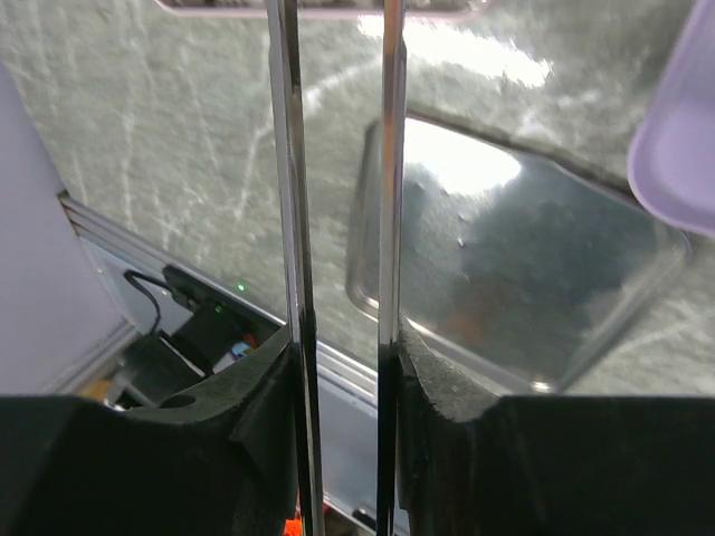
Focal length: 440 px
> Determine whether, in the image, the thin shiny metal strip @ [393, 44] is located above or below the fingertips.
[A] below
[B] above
B
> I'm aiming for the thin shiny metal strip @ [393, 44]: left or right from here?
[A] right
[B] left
A
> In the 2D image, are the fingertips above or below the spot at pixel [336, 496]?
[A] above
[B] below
A
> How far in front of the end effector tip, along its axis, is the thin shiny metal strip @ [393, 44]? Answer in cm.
0.6 centimetres.
